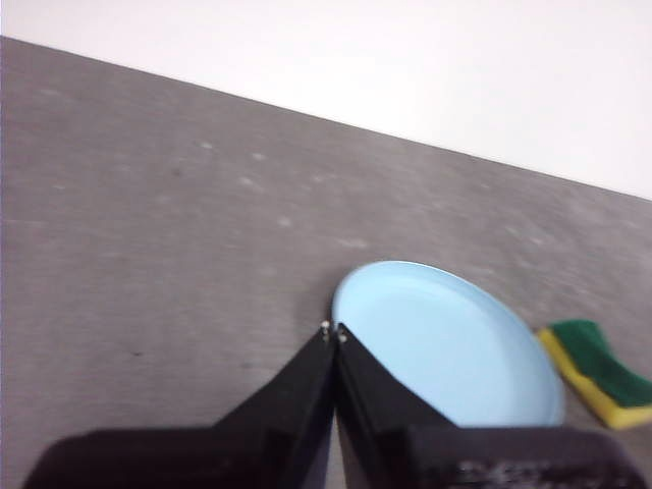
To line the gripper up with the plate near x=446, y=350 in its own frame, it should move 99 mm right and 160 mm down.
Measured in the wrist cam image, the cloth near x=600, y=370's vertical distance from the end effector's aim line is 188 mm down.
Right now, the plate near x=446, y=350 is 310 mm from the gripper tips.
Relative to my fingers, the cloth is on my right.
